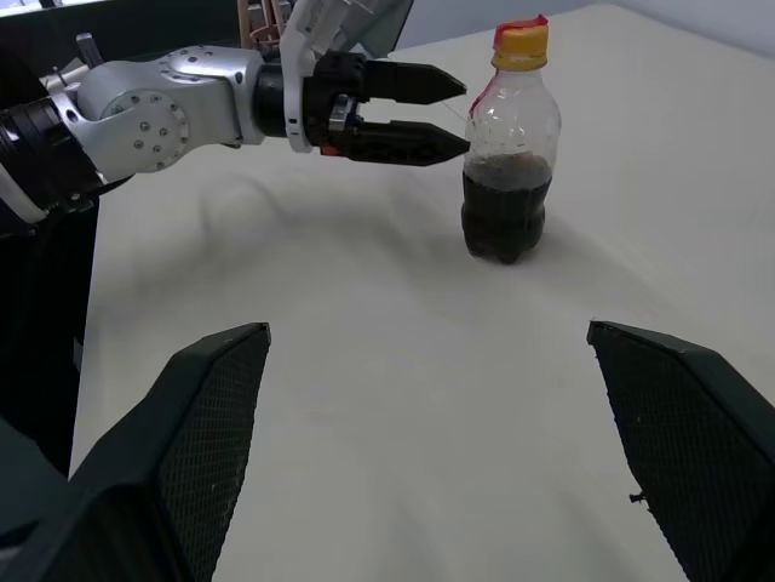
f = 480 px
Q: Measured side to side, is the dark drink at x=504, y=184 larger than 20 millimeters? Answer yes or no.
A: Yes.
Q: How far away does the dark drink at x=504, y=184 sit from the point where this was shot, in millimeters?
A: Somewhere near 313 millimeters.
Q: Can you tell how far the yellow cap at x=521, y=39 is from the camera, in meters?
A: Maybe 0.267 meters.
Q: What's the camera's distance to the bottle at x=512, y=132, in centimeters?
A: About 29.8 centimeters from the camera.
